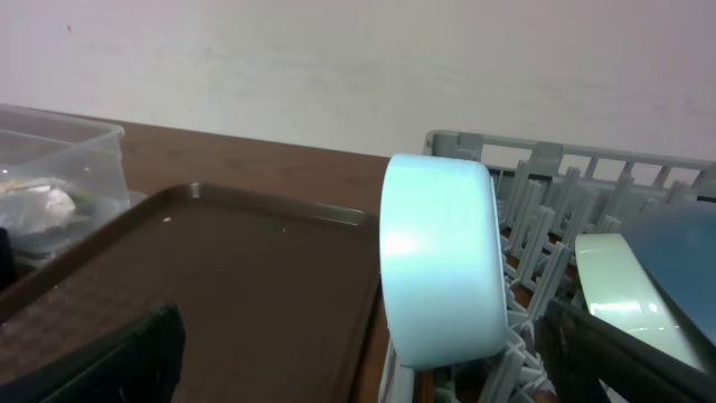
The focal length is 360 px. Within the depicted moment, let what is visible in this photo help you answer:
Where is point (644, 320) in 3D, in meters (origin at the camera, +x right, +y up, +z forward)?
(0.152, -0.063, 0.188)

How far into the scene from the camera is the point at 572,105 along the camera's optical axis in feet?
1.686

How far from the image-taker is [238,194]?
0.469m

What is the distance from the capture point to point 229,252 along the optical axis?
14.99 inches

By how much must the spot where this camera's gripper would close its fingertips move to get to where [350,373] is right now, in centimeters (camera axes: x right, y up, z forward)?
(-0.3, -9.2, 17.1)

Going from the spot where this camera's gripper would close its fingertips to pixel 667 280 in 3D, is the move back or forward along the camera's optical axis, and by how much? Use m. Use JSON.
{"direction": "forward", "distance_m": 0.095}

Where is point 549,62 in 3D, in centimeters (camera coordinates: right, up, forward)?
(26.9, 19.0, 49.6)

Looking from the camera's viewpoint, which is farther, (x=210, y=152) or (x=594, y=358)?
(x=210, y=152)

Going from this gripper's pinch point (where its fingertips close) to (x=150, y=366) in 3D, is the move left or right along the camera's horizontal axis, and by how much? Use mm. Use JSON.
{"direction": "left", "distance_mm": 46}

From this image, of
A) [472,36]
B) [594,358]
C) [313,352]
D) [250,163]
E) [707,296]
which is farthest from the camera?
[250,163]

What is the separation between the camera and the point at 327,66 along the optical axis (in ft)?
1.868

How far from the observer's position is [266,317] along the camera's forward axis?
12.16 inches

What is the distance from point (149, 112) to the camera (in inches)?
27.25

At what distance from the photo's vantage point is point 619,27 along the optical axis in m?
0.461

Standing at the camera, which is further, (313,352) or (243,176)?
(243,176)

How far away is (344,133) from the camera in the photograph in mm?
617

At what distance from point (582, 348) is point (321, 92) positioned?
1.847ft

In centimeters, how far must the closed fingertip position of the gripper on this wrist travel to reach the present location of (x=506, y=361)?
13.0

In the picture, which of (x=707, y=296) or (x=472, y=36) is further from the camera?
(x=472, y=36)

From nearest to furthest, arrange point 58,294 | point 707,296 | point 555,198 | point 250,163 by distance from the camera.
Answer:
point 707,296, point 58,294, point 555,198, point 250,163

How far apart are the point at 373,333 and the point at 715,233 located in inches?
9.30

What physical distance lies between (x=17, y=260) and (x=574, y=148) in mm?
598

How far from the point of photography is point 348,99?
0.586 metres

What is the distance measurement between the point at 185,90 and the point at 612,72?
0.674m

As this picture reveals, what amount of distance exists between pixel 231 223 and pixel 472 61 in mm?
397

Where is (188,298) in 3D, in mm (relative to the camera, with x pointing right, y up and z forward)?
(-148, -88, 322)
